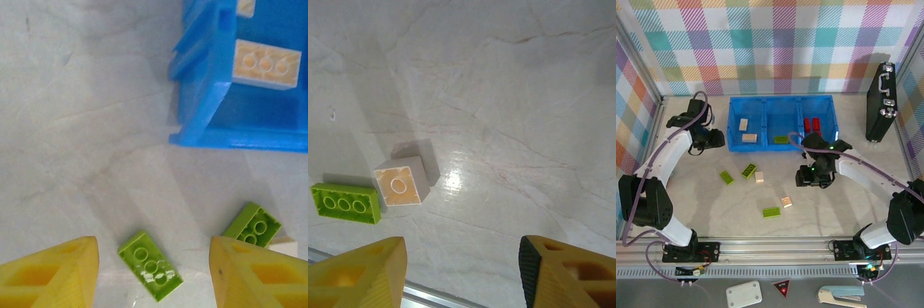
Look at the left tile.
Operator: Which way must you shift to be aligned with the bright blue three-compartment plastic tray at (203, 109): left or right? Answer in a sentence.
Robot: The lateral correction needed for the bright blue three-compartment plastic tray at (203, 109) is to the right.
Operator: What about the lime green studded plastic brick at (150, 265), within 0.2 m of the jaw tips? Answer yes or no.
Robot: yes
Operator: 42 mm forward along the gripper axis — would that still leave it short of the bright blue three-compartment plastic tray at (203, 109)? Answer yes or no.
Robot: yes
